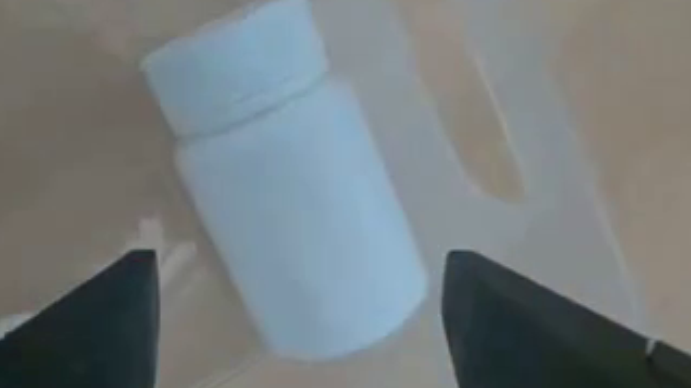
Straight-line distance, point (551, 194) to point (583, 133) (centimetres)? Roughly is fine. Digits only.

2

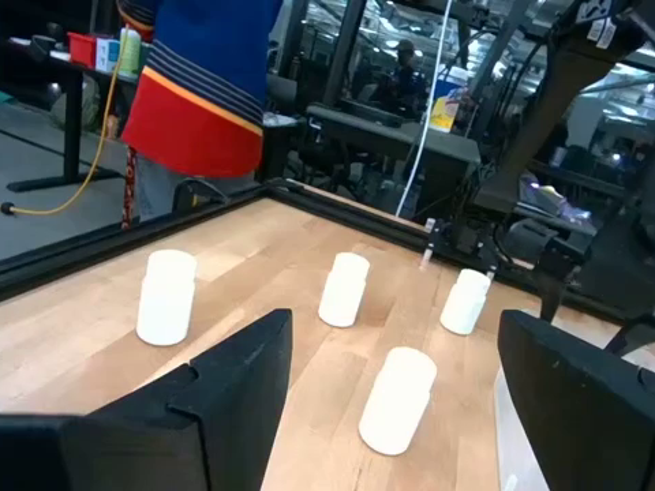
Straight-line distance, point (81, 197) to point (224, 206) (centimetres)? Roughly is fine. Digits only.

268

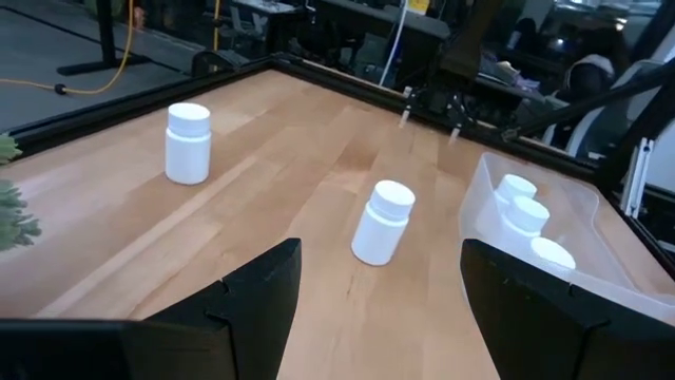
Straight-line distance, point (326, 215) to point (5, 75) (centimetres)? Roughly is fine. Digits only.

297

